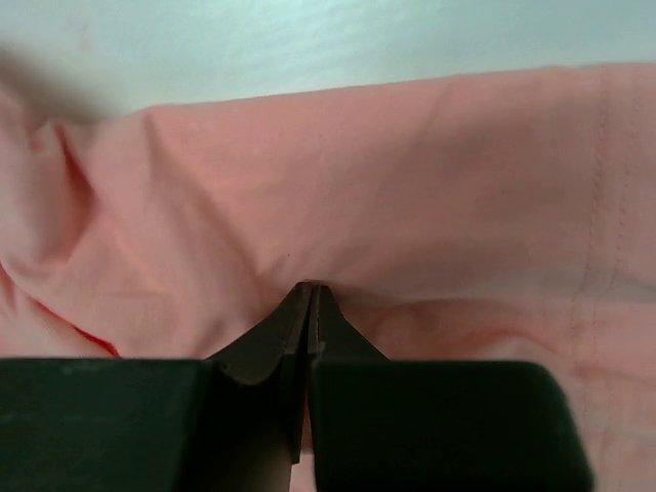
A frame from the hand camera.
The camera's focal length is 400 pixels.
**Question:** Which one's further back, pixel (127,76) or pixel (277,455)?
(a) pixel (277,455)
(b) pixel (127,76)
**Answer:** (b) pixel (127,76)

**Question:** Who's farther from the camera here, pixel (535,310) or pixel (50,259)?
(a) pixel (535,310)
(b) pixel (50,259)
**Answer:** (b) pixel (50,259)

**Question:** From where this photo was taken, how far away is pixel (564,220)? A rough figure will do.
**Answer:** 5 inches

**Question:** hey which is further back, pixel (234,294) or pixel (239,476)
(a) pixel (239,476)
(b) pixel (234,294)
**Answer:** (b) pixel (234,294)

